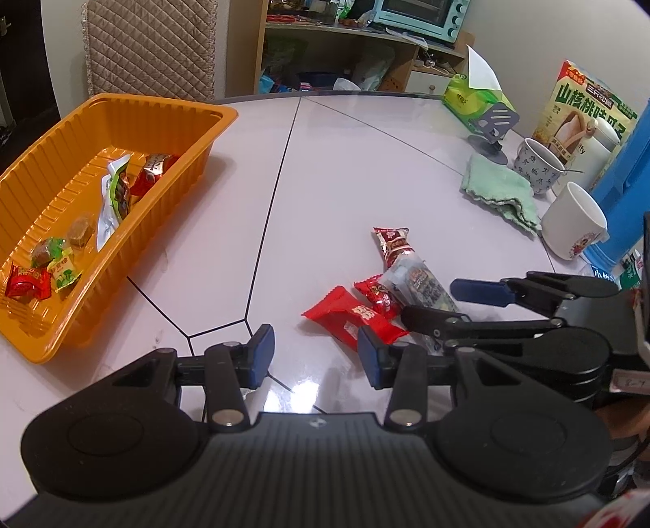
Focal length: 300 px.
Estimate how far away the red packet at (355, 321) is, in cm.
21.4
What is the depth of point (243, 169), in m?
0.313
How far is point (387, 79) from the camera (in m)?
1.046
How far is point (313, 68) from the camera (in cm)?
115.6
